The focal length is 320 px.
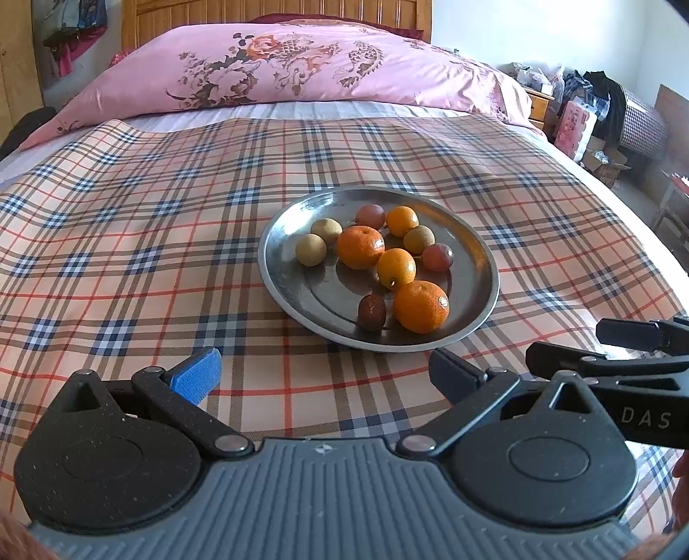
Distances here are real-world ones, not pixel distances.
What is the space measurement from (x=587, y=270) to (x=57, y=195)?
757 millimetres

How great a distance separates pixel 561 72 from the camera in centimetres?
162.0

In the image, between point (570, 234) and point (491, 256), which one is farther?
point (570, 234)

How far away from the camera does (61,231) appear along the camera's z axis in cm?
33.1

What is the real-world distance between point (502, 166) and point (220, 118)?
24.52 inches

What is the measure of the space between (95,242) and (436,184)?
449 mm

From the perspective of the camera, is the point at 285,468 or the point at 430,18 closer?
the point at 285,468

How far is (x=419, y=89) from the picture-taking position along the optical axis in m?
0.799

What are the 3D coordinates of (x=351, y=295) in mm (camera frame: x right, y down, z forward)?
(19, 19, 270)

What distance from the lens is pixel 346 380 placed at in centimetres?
20.7

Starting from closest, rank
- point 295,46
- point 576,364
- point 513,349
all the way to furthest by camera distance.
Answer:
point 576,364, point 513,349, point 295,46

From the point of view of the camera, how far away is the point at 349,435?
0.581 feet

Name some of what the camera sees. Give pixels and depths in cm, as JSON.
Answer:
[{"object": "round shallow stainless-steel plate", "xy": [284, 276], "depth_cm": 27.0}, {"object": "small dark reddish-brown fruit", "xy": [373, 311], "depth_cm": 23.6}, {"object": "pink floral pillow", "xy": [302, 73], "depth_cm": 72.0}, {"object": "red grape-like fruit", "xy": [438, 256], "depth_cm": 28.2}, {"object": "big orange mandarin", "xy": [421, 307], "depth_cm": 22.5}, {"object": "smaller orange citrus", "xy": [396, 267], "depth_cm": 25.8}]

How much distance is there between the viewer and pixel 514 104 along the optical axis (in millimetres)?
904

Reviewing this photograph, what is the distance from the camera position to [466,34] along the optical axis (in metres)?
1.590

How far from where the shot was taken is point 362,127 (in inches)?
21.03

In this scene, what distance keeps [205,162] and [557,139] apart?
8.470 ft

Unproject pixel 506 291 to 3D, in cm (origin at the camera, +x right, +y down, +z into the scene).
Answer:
(17.4, 1.9, 27.8)
